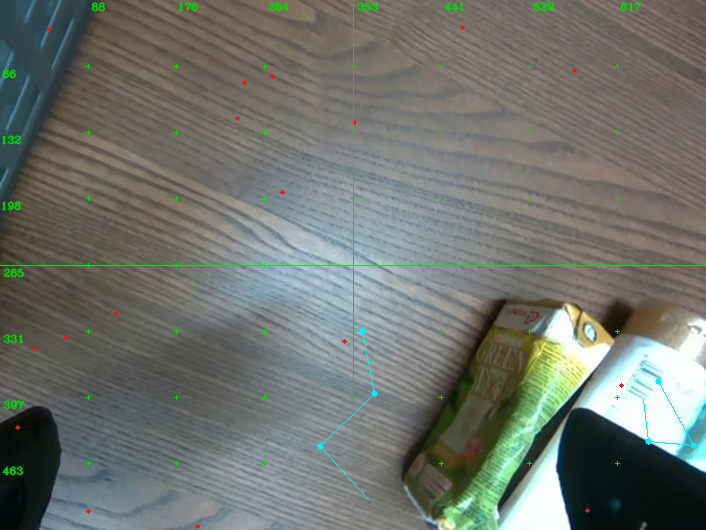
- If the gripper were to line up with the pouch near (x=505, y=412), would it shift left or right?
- From what I can see, right.
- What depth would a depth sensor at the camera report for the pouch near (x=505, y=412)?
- Somewhere near 244 millimeters.
